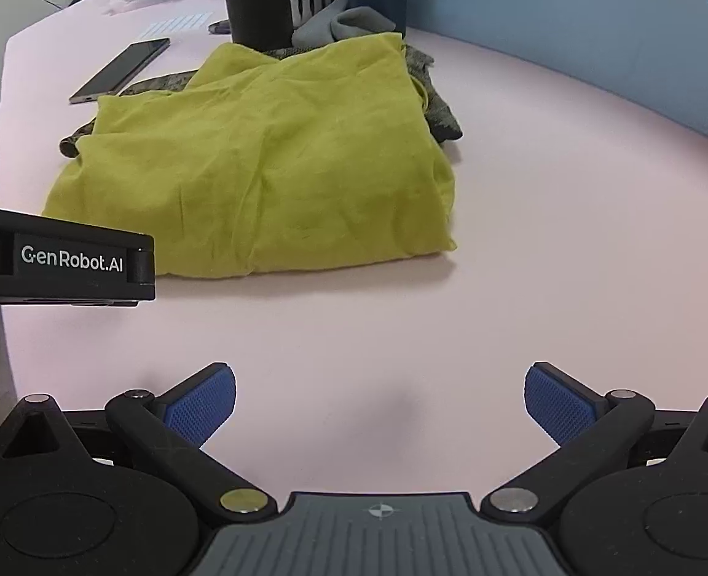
Between the spot at (41, 514) and the garment at (263, 160), how far is it (mm)? No need to be exact. 225 mm
what is distance of the spot at (41, 514) to the camera
Report lengths in mm. No need to be exact. 48 mm
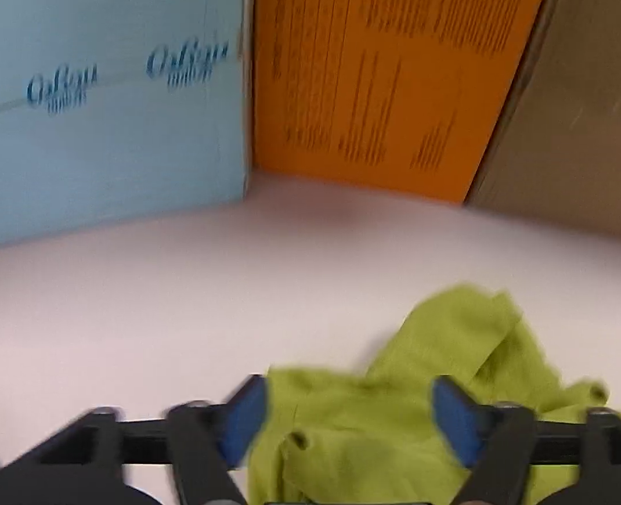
Between the orange board at (393, 47) and the garment at (404, 412), how far is it (mm)? No need to be exact. 252 mm
what is distance of the spot at (269, 320) to the camera
Report lengths in mm. No need to be exact. 321 mm
